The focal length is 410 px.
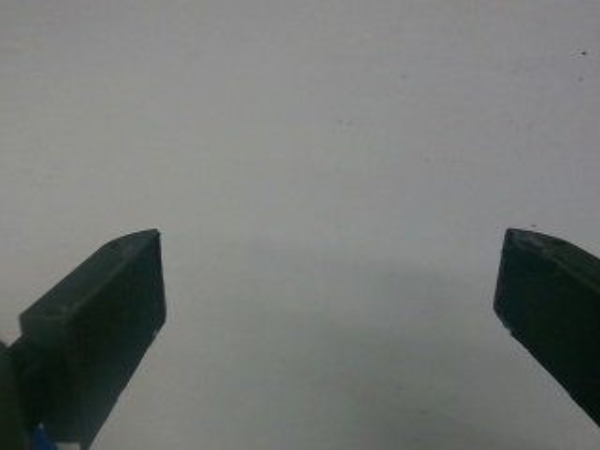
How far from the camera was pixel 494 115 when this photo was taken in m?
0.210

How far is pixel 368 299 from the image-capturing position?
0.159 meters

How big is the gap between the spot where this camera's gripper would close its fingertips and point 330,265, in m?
0.059

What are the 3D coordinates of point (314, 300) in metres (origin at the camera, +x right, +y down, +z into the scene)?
(0.005, 0.030, 0.161)

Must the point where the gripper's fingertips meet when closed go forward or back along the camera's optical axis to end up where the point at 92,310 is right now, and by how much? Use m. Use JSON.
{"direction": "back", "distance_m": 0.046}

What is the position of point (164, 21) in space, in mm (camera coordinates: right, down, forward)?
(-106, -158, 312)

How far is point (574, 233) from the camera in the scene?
6.51 inches

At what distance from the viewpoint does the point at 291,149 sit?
213 mm

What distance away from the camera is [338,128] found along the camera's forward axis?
218 millimetres

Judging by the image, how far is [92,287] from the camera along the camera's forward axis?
68 millimetres

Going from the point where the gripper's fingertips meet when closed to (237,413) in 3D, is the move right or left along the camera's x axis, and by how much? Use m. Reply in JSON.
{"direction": "left", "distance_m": 0.028}

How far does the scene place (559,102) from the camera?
210mm

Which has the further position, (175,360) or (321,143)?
(321,143)

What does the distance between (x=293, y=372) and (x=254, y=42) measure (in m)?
0.224

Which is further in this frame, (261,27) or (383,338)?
(261,27)

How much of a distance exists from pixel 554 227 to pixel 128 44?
11.79 inches

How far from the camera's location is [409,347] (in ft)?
0.480

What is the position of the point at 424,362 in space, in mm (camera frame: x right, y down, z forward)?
(43, 48, 143)

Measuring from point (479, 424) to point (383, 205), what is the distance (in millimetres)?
93

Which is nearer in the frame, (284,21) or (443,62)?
(443,62)

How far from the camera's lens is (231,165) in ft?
0.691

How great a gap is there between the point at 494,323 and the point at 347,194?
0.267ft

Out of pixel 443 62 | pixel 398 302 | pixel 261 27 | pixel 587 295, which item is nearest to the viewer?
pixel 587 295

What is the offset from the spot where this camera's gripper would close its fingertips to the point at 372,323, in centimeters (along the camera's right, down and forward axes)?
(2.0, 3.1, 4.1)

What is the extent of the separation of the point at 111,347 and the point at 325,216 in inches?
4.90

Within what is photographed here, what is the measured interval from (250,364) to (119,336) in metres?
0.083

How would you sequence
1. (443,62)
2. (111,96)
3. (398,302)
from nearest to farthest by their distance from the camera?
1. (398,302)
2. (443,62)
3. (111,96)
